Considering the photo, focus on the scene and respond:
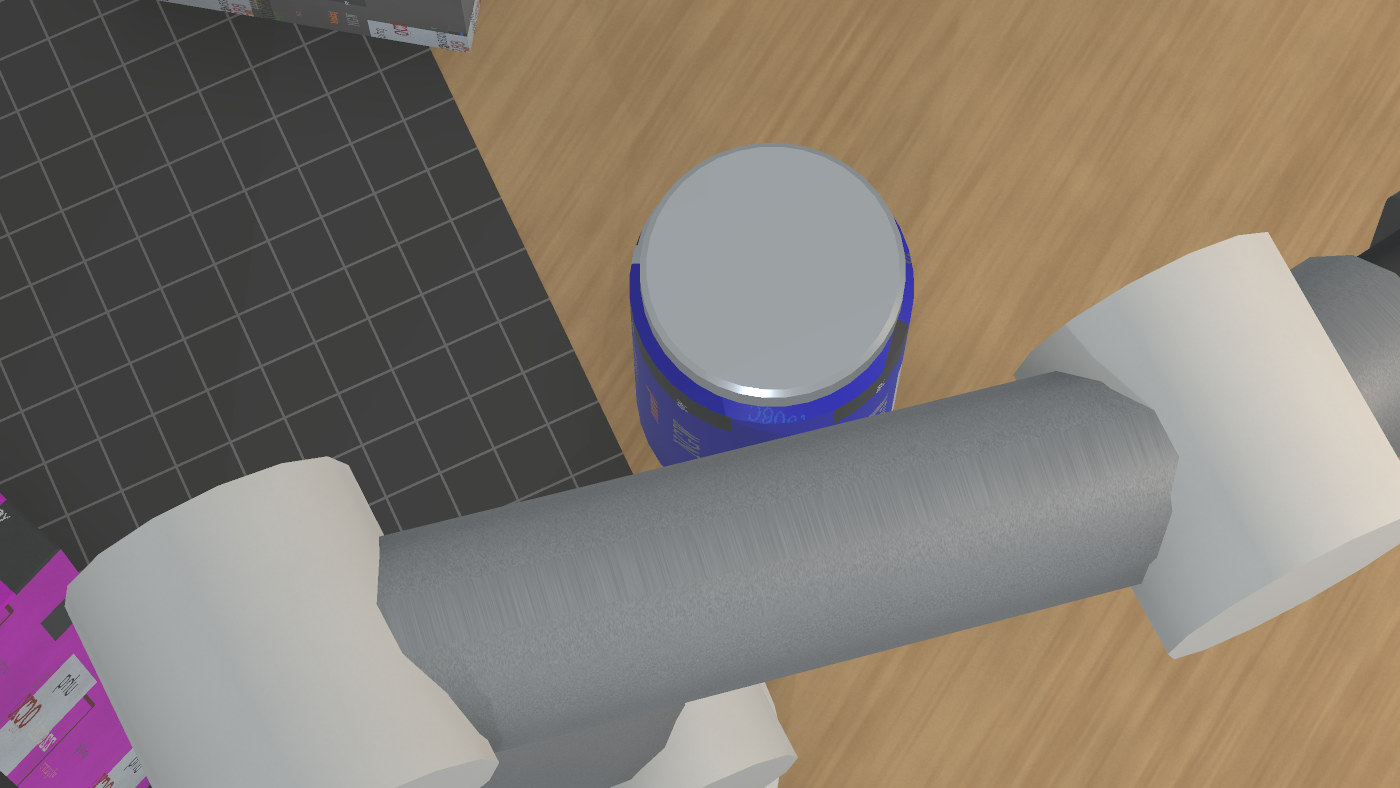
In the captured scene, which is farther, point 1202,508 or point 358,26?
point 358,26

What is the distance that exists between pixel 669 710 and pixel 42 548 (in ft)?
0.655

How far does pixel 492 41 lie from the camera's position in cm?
136.7

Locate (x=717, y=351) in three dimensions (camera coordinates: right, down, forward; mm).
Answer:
(5, -13, 1179)

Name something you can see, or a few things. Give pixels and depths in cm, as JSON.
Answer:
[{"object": "jar", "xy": [766, 302], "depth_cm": 118.3}]

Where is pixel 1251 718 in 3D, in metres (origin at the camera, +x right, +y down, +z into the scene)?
(0.185, 0.109, 1.306)

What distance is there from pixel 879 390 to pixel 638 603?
0.304 meters

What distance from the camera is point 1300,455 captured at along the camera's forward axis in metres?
0.958

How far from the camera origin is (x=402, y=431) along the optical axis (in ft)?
4.365

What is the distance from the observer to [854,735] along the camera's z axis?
1.305 m

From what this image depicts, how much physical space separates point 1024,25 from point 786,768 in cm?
32.1

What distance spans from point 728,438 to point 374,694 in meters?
0.335

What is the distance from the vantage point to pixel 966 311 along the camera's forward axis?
1342 millimetres

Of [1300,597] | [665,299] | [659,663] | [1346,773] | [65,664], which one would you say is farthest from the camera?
[1346,773]

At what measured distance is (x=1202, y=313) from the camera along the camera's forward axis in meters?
0.968

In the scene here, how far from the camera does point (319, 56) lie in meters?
1.365

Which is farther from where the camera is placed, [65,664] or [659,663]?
[65,664]

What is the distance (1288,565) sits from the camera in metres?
0.952
